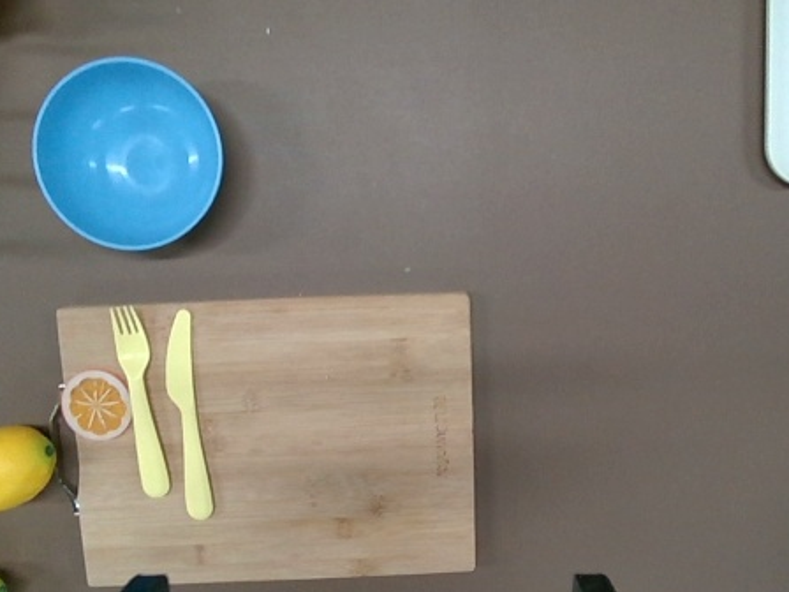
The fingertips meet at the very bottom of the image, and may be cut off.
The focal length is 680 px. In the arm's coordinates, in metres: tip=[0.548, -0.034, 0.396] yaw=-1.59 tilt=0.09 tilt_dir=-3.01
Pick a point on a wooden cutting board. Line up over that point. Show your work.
Wooden cutting board: pixel (337, 399)
Spot straight below the gripper: (396, 324)
Error right in the image ≈ -0.050 m
Error up in the image ≈ -0.060 m
Image right, in the arm's axes = (cos(yaw), sin(yaw)) = (cos(-1.59), sin(-1.59)) = (-0.019, -1.000)
Image up, in the arm's axes = (-sin(yaw), cos(yaw)) = (1.000, -0.019)
Move = error right × image right + error up × image up = -0.050 × (-0.019, -1.000) + (-0.060) × (1.000, -0.019) = (-0.059, 0.051) m
New position = tip + move = (0.548, -0.034) + (-0.059, 0.051) = (0.489, 0.017) m
Distance to move = √((-0.059)² + 0.051²) = 0.078 m
Lined up to begin with (within 0.02 m)? 0.078 ≥ 0.02, so no
